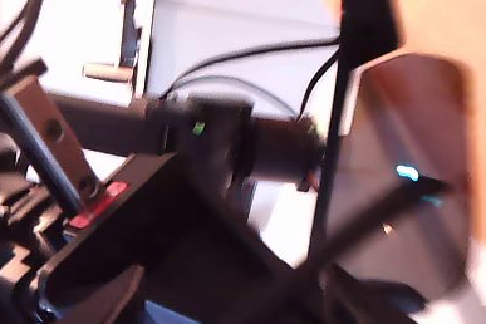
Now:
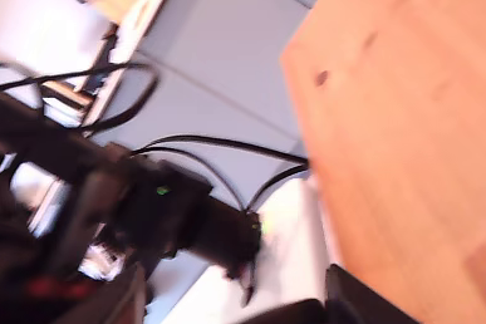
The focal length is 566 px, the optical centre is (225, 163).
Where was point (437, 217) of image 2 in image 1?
out of view
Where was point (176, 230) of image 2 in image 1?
[230, 162]
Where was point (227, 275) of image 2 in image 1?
[299, 189]
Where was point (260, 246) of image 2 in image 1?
[321, 149]
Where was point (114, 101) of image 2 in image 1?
[155, 59]
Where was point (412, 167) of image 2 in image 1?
out of view
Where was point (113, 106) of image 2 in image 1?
[156, 64]
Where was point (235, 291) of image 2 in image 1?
[314, 200]
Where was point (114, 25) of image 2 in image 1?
out of view
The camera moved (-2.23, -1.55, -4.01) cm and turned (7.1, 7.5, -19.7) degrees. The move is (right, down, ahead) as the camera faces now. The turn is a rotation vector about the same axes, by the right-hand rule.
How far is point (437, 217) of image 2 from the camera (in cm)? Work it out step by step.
Same point in image 1: out of view, so can't triangulate
Estimated depth: about 37.1 cm
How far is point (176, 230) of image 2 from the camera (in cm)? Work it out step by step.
Same point in image 1: (230, 162)
Lens distortion: small
Corrected for the turn = (230, 162) rotated by (-7.1, -7.5, 19.7) degrees = (145, 220)
Shift in x = 145 - 176 = -31 px
Pixels from centre = 145 - 225 = -80 px
Depth = (focal length * move right - pixels from centre * move ahead) / shift = (566 * (-2.23) - (-80) * (-4.01)) / (-31) = (-1262.18 - 320.8) / (-31) = -1582.98 / (-31) = 51.1 cm
